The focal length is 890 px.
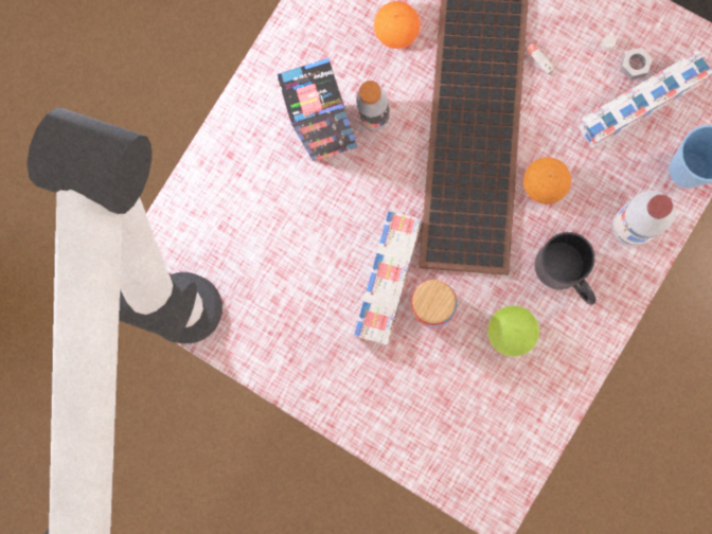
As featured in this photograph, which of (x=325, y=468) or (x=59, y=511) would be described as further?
(x=325, y=468)

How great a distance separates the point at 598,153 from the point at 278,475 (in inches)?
48.95

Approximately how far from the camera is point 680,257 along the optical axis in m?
2.158

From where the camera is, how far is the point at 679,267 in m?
2.155

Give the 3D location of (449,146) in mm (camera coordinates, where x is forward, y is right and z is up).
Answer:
(1298, 137, 176)

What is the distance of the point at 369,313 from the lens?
4.137ft

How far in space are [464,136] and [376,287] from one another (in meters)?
0.259

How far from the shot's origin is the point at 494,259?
1.273 meters

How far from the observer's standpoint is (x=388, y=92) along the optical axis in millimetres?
1333

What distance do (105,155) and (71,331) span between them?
176 millimetres

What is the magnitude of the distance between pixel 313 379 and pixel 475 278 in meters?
0.278

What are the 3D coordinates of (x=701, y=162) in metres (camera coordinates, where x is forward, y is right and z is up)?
(1.276, 0.501, 0.151)

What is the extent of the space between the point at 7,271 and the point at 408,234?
1418 millimetres

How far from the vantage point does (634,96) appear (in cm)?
125.3

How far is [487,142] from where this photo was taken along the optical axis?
129.4cm

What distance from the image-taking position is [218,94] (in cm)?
230.8

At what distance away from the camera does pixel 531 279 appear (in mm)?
1282

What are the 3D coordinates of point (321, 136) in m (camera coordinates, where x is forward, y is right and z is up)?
(1.217, -0.047, 0.179)

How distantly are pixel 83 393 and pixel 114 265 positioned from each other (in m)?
0.130
